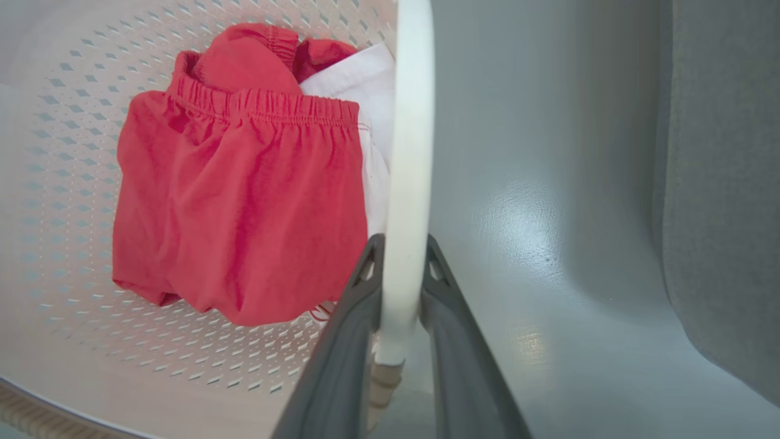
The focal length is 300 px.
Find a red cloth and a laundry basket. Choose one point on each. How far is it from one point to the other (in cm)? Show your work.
Red cloth: pixel (239, 223), depth ≈ 15.6 cm
Laundry basket: pixel (166, 372), depth ≈ 15.7 cm
Difference across the image ≈ 9.1 cm
Depth difference = 15.7 - 15.6 = 0.1 cm
Total distance = √(difference across the image² + depth difference²) = √(9.1² + 0.1²) = 9.1 cm
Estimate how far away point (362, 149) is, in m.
0.169
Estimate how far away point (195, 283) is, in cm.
17.4
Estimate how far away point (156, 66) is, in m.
0.206
